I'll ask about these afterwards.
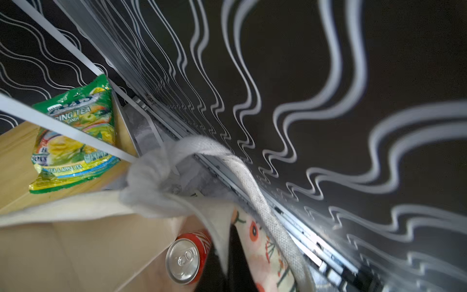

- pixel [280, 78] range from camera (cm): 8.5
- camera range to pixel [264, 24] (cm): 7.0
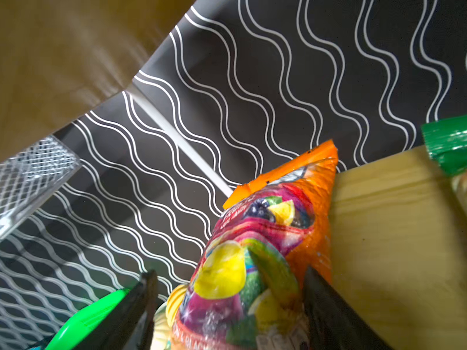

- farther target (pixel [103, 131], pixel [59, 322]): pixel [59, 322]
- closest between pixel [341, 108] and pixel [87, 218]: pixel [341, 108]
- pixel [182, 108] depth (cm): 23.3
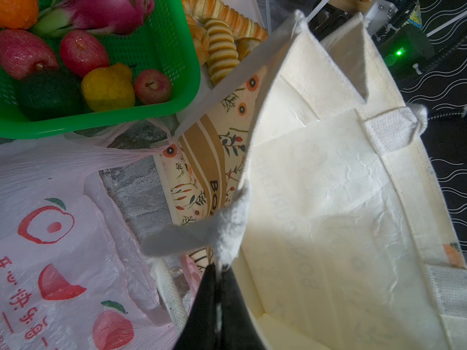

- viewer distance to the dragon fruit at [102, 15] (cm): 25.1
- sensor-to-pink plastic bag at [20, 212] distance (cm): 24.1
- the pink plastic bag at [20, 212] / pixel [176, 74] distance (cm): 27.9
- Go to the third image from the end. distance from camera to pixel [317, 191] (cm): 15.8
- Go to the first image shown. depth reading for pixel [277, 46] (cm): 7.3
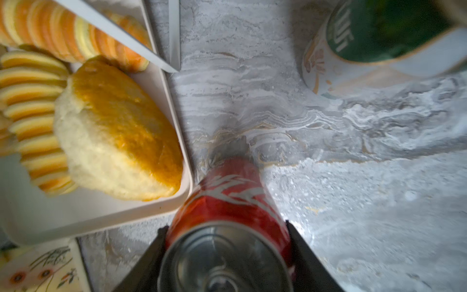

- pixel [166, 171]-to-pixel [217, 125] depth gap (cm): 2.5
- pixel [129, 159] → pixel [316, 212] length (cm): 19.2
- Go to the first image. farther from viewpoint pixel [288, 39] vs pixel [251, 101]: pixel [251, 101]
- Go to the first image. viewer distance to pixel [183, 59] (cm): 15.7
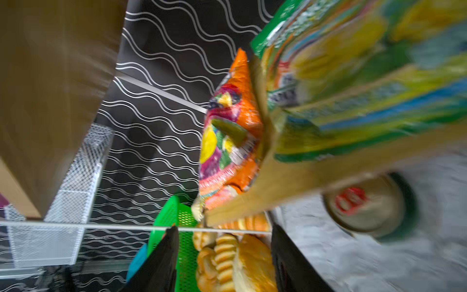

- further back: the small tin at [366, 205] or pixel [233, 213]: pixel [233, 213]
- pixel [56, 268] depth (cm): 60.2
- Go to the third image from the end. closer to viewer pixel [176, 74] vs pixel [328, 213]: pixel [328, 213]
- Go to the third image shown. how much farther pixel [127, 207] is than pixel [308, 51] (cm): 19.6
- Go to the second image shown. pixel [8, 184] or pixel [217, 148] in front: pixel [8, 184]
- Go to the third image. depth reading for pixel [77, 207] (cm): 27.0
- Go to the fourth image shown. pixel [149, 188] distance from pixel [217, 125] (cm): 8.9
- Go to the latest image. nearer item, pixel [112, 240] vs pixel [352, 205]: pixel [352, 205]
